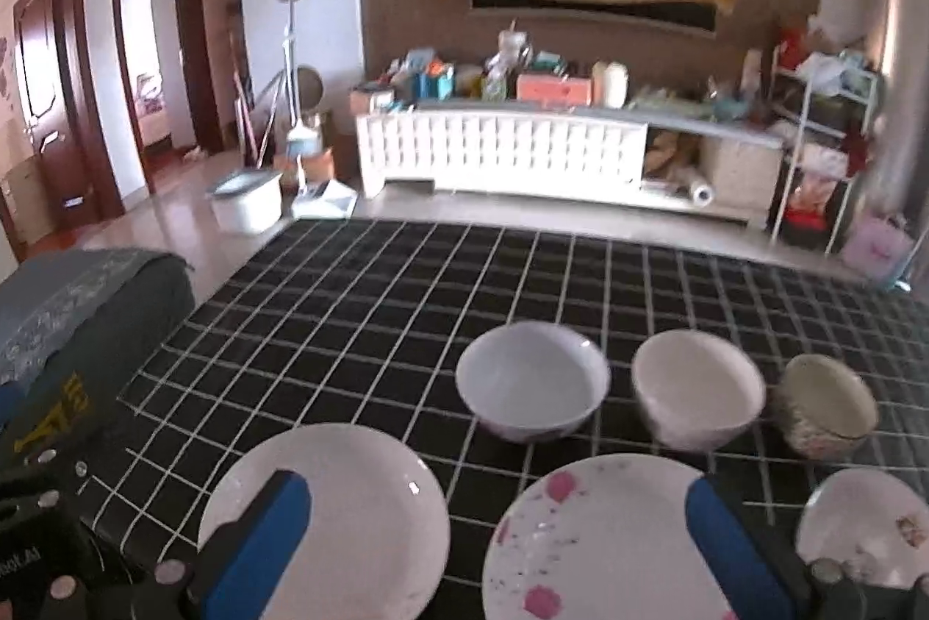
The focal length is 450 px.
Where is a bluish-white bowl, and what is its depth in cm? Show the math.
Position in the image: (533, 379)
Edges: (462, 399), (607, 360)
Span in pixels = √((607 - 462)² + (399 - 360)²) = 150 px
Real span ≈ 11.3 cm
Depth = focal length × real span / span in pixels = 450 × 11.3 / 150 = 33.9 cm
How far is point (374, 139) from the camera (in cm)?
158.3
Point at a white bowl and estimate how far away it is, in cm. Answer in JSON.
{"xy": [698, 387], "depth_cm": 34.5}
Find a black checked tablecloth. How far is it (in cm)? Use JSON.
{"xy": [378, 317], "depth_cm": 45.4}
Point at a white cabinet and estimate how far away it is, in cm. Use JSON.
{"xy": [503, 148], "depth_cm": 154.8}
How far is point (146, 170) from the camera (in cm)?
200.7
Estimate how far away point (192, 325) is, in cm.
44.4
